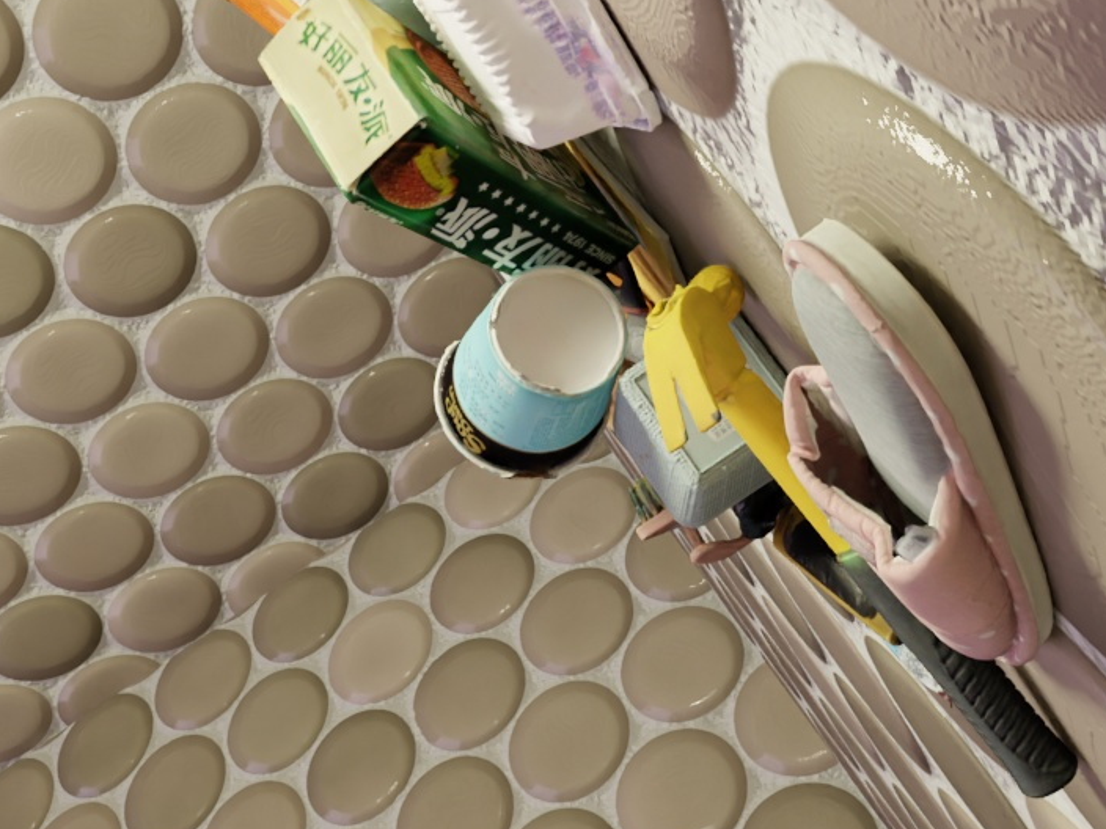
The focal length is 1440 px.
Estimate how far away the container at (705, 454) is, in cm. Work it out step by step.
Edges: (636, 471), (784, 373)
True span parallel to the image plane ≈ 10.2 cm
Span in the image = √((784 − 636)² + (471 − 373)²) = 178 px
Distance = focal length × true span ÷ span in the image = 1440 × 10.2 ÷ 178 = 82.5 cm
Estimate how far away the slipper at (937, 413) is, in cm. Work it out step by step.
Edges: (819, 221), (982, 660)
True span parallel to the image plane ≈ 18.0 cm
Span in the image = √((982 − 819)² + (660 − 221)²) = 468 px
Distance = focal length × true span ÷ span in the image = 1440 × 18.0 ÷ 468 = 55.4 cm
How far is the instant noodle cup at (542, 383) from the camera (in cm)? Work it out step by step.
Edges: (533, 268), (533, 477)
True span parallel to the image plane ≈ 12.1 cm
Span in the image = 477 − 268 = 209 px
Distance = focal length × true span ÷ span in the image = 1440 × 12.1 ÷ 209 = 83.4 cm
